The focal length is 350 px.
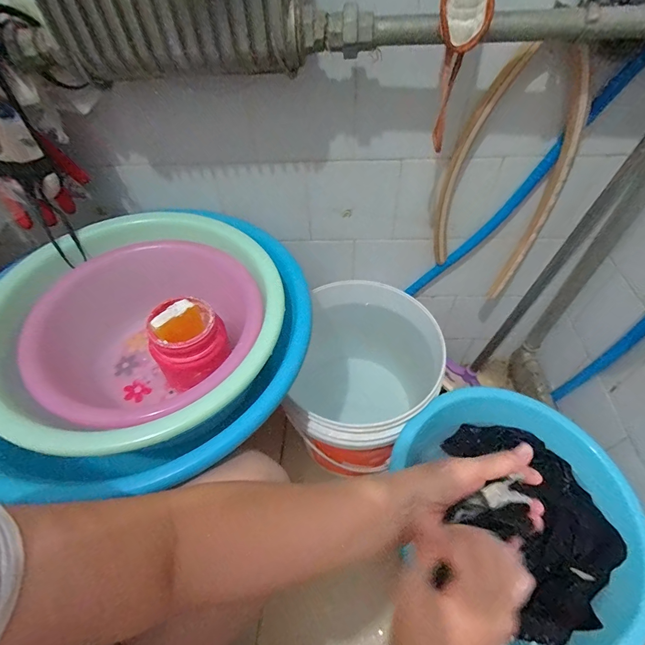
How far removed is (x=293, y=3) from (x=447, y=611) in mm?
524

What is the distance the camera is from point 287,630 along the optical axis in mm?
690

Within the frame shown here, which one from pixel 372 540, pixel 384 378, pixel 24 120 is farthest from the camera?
pixel 384 378

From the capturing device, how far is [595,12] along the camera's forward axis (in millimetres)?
346

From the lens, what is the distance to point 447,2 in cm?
34.7

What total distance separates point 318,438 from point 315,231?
0.367 m

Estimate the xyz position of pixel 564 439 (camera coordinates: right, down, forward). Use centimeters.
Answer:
(38.2, 18.5, 56.0)

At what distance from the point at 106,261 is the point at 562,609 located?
2.488ft

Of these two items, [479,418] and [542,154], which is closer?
[542,154]

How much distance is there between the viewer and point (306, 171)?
567 millimetres

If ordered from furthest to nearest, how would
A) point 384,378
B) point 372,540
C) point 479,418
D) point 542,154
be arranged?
point 384,378 > point 479,418 > point 542,154 > point 372,540

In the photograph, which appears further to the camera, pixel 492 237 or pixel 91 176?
pixel 492 237

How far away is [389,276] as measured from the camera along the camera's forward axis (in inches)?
28.15

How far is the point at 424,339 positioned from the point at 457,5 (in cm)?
54.0

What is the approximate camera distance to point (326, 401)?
84.9 centimetres

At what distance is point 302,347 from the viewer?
0.443 metres

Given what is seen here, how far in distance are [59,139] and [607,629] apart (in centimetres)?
89.4

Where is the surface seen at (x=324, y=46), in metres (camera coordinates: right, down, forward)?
(0.002, -0.294, 0.378)

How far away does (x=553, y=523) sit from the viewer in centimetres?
51.6

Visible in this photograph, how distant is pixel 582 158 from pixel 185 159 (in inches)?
23.99

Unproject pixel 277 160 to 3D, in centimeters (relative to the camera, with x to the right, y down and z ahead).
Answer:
(-6.9, -25.1, 54.7)

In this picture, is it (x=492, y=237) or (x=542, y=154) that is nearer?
(x=542, y=154)

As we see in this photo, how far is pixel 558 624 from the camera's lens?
0.428 m
